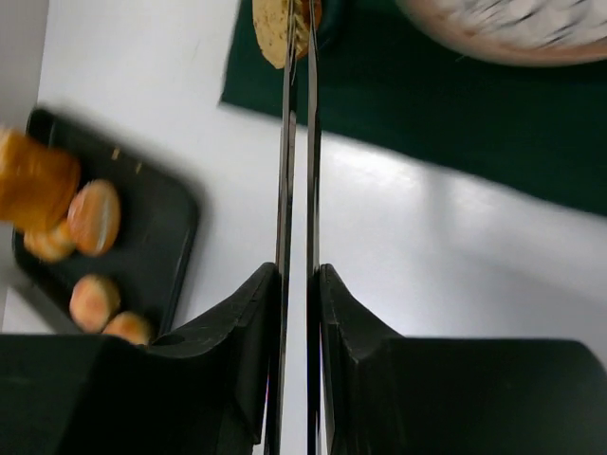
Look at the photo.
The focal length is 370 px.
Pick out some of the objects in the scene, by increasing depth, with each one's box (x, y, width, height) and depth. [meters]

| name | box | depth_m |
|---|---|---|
| dark green mat | [222, 0, 385, 214] | 0.209 |
| black tray | [12, 109, 187, 226] | 0.414 |
| orange bread block | [0, 128, 81, 104] | 0.416 |

